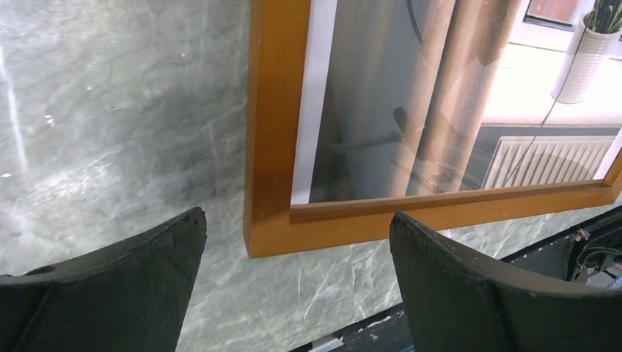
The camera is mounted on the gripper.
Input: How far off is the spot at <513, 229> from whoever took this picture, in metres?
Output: about 0.284 metres
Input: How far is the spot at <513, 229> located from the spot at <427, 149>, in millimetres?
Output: about 152 millimetres
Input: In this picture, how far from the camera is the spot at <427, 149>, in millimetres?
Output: about 200 millimetres
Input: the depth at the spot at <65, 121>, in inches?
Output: about 5.0 inches
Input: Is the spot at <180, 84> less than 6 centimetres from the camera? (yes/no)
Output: no
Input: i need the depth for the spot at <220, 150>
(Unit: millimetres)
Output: about 155 millimetres
